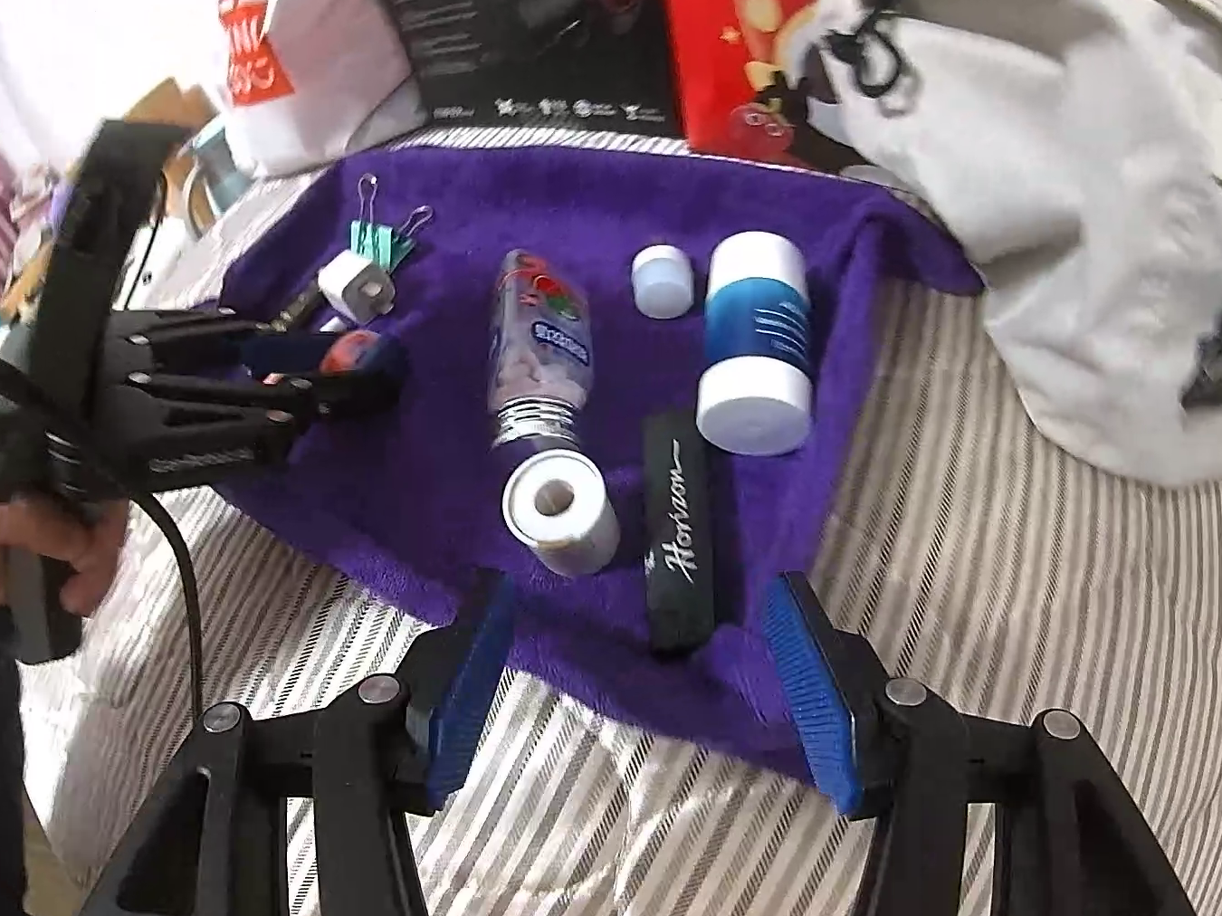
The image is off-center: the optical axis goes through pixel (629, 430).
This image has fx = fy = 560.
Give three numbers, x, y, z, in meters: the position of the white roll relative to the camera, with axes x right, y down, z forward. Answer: -0.024, 0.022, 0.162
